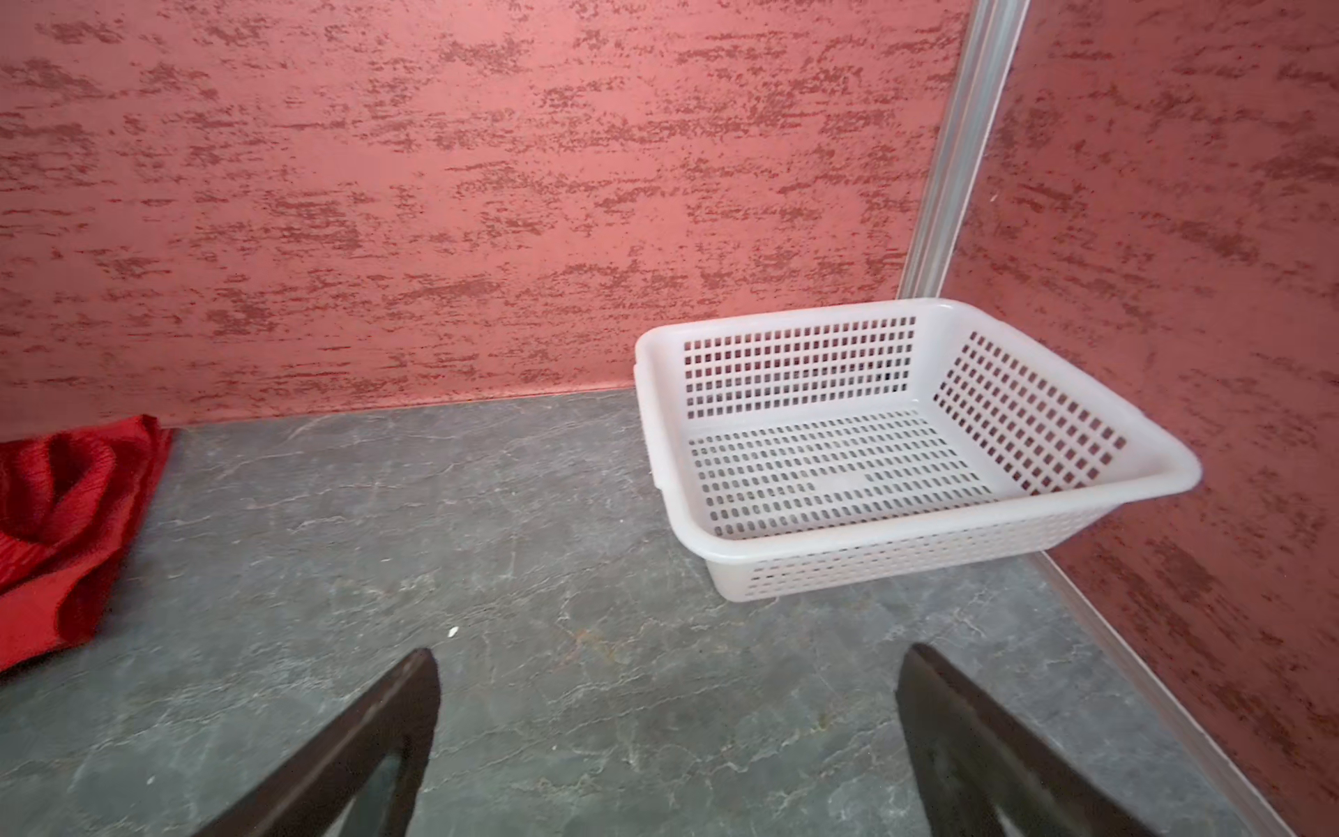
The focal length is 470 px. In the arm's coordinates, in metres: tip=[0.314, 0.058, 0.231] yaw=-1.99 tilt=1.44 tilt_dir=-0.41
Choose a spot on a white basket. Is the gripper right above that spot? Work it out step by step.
White basket: at (876, 440)
Spot straight below the gripper: below the image
Gap right in the image: about 0.214 m
Gap up in the image: about 0.324 m
Image right, in the arm's axes = (cos(yaw), sin(yaw)) = (cos(-1.99), sin(-1.99)) = (-0.407, -0.913)
Image up, in the arm's axes = (-sin(yaw), cos(yaw)) = (0.913, -0.407)
Move = gap right * image right + gap up * image up = 0.214 * (-0.407, -0.913) + 0.324 * (0.913, -0.407) = (0.209, -0.327) m
New position = tip + move = (0.314, 0.058) + (0.209, -0.327) = (0.523, -0.269) m
Distance to move = sqrt(0.209^2 + (-0.327)^2) = 0.388 m
Lined up (within 0.02 m)? 0.388 >= 0.02, so no
